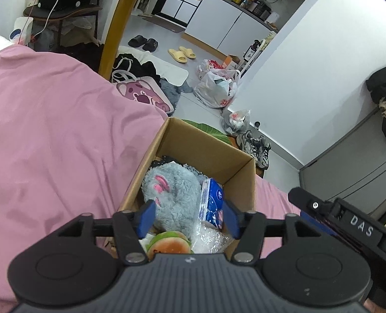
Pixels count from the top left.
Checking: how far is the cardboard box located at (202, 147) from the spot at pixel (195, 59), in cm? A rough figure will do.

178 cm.

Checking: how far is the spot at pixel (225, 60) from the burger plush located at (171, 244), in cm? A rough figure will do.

175 cm.

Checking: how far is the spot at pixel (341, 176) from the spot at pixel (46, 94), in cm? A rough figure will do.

163 cm.

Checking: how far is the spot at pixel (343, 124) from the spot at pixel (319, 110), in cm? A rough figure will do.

26 cm.

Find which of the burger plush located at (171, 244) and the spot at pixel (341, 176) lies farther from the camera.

The spot at pixel (341, 176).

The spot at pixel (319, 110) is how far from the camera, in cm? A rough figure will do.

110 cm.

